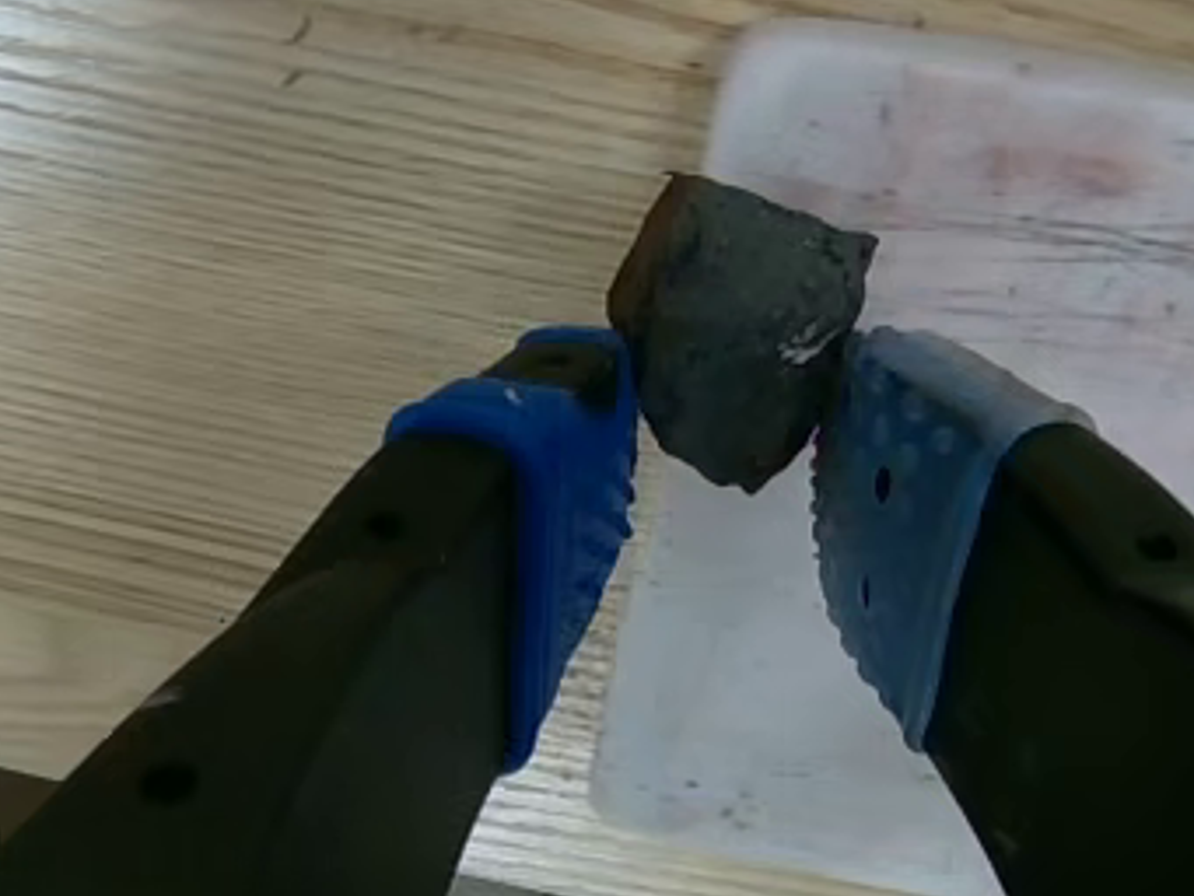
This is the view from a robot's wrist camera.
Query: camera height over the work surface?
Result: Approximately 5 inches
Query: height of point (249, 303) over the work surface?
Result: Approximately 0 inches
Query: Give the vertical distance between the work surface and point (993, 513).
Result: Approximately 1 inch
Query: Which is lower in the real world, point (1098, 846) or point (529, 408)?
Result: Point (529, 408)
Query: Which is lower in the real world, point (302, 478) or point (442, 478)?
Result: Point (302, 478)
